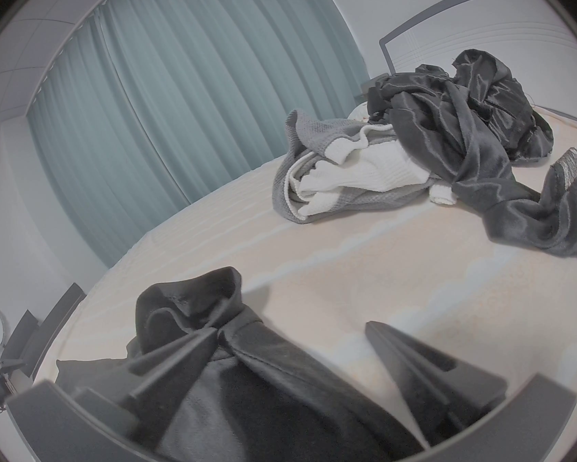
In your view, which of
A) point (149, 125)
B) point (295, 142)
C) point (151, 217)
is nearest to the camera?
point (295, 142)

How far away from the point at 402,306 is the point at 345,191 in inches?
4.19

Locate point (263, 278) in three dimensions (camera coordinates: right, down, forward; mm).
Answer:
(-22, 40, 148)

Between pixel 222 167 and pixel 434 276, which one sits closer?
pixel 434 276

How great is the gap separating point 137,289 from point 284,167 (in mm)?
350

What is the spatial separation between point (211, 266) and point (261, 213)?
11.9 cm

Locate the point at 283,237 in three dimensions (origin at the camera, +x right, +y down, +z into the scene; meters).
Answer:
(-0.006, 0.007, 0.191)

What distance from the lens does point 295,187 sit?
0.19m

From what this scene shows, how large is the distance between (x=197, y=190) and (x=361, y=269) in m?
1.50

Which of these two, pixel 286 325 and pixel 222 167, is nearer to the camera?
pixel 286 325

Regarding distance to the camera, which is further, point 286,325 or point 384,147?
point 384,147

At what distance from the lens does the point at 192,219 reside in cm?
55.8

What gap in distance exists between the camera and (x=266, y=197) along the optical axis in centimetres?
35.1

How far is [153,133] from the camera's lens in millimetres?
1067

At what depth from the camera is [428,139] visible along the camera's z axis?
0.359 ft

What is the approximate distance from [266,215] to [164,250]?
0.32m

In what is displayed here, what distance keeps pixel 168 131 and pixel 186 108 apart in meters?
0.22

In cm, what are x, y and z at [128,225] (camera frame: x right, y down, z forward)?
(-160.0, -7.9, 140.0)

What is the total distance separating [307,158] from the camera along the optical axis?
189mm

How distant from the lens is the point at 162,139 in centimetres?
110.4

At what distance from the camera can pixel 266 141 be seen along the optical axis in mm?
1212

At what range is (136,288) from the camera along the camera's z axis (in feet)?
0.90

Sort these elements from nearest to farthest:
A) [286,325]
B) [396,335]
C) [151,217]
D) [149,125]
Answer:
[396,335]
[286,325]
[149,125]
[151,217]
